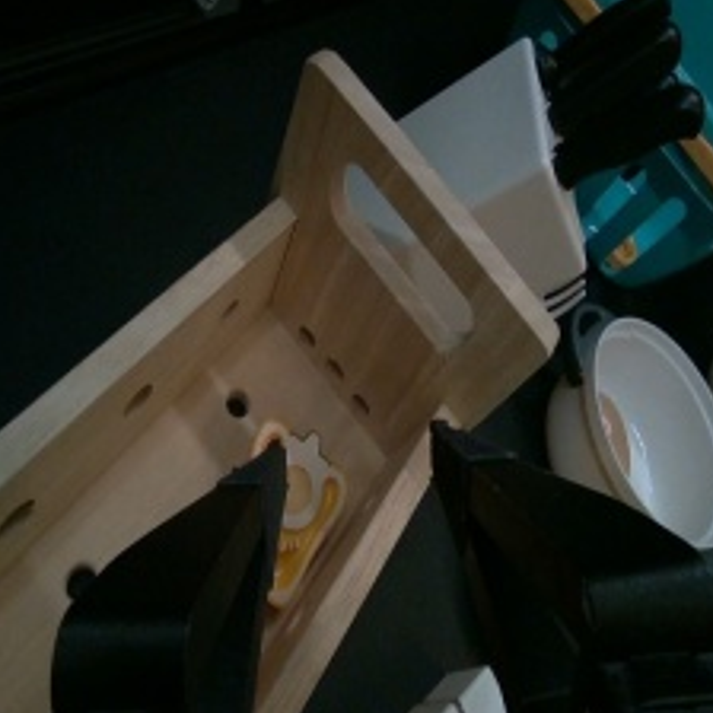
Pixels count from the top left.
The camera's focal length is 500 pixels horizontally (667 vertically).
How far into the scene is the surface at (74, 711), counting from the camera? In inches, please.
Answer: Its depth is about 2.6 inches.
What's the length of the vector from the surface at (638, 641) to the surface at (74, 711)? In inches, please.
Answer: About 3.1 inches, straight-line.
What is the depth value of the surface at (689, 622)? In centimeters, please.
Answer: 7.1 centimeters, roughly.
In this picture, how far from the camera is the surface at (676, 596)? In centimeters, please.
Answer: Looks like 7.2 centimeters.
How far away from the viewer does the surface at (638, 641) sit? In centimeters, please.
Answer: It's roughly 7.1 centimeters from the lens.
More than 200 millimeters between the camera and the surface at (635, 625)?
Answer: no
